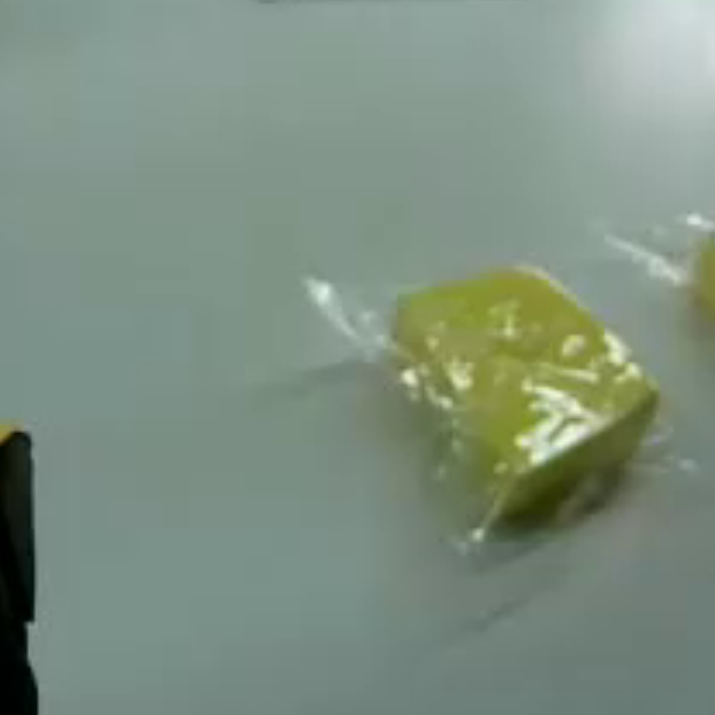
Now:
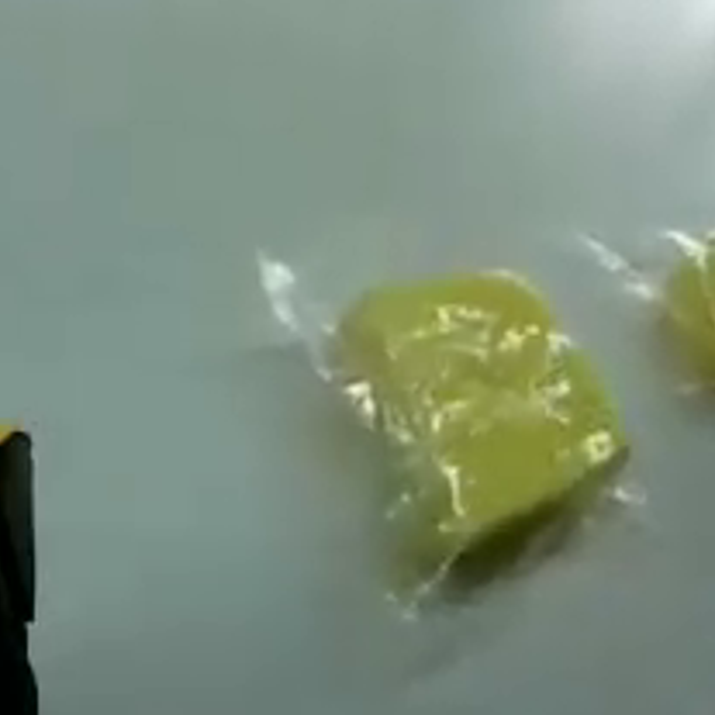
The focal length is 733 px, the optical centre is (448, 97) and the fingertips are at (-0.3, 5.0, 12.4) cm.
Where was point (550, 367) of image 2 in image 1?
[576, 338]
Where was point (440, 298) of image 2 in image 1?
[468, 295]
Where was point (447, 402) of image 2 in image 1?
[482, 378]
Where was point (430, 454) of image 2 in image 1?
[469, 420]
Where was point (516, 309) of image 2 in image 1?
[538, 296]
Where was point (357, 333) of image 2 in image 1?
[402, 333]
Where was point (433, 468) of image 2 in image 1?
[473, 432]
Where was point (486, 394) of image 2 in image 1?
[516, 366]
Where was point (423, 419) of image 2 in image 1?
[461, 392]
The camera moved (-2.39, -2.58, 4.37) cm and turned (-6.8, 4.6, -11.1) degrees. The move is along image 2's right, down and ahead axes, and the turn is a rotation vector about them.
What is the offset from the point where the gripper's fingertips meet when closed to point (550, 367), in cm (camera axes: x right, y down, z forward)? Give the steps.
Same point in image 1: (576, 338)
Lens distortion: large, but it has little effect on this depth
Without the rotation = (576, 338) rotated by (6.8, -4.6, 11.1) degrees = (475, 257)
Disparity in y = 257 − 367 = -110 px
Pixels from centre = 257 − 97 = 160 px
Depth = (focal length × move down − pixels from centre × move ahead) ÷ disparity = (733 × (-2.58) − 160 × 4.37) ÷ (-110) = (-1891.14 − 699.2) ÷ (-110) = -2590.34 ÷ (-110) = 23.5 cm
Right of the camera ≈ 3.5 cm
Down from the camera ≈ 9.2 cm
Offset = (right, down, depth) − fingertips = (3.5, 9.2, 23.5) − (-0.3, 5.0, 12.4) = (3.8, 4.2, 11.1) cm
Would the fingertips close on that exact spot? no
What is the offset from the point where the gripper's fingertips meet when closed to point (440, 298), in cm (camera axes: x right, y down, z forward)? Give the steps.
Same point in image 1: (468, 295)
Lens distortion: small
Without the rotation = (468, 295) rotated by (6.8, -4.6, 11.1) degrees = (380, 200)
Disparity in y = 200 − 298 = -98 px
Pixels from centre = 200 − 97 = 103 px
Depth = (focal length × move down − pixels from centre × move ahead) ÷ disparity = (733 × (-2.58) − 103 × 4.37) ÷ (-98) = (-1891.14 − 450.11) ÷ (-98) = -2341.25 ÷ (-98) = 23.9 cm
Right of the camera ≈ -0.3 cm
Down from the camera ≈ 6.7 cm
Offset = (right, down, depth) − fingertips = (-0.3, 6.7, 23.9) − (-0.3, 5.0, 12.4) = (0.0, 1.7, 11.5) cm
Would the fingertips close on that exact spot? no
